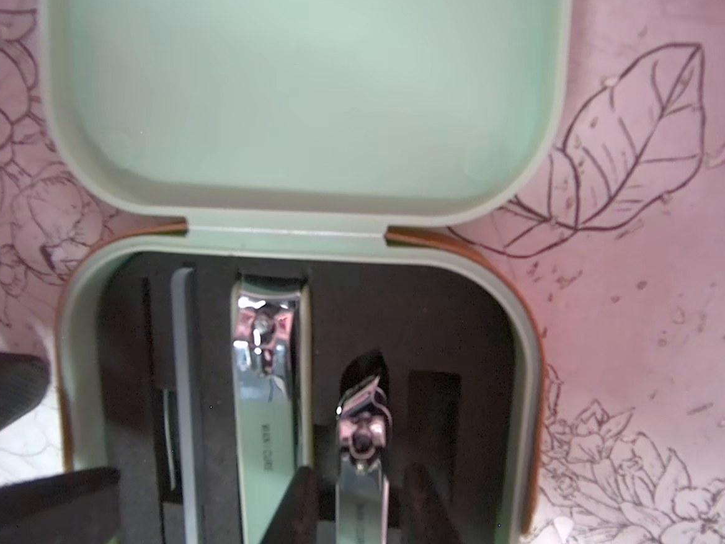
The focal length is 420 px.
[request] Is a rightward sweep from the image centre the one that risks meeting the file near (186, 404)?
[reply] no
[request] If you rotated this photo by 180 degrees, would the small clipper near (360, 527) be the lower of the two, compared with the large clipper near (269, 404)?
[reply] no
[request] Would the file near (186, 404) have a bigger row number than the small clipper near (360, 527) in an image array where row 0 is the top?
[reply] no
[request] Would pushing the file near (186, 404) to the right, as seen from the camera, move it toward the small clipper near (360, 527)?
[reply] yes
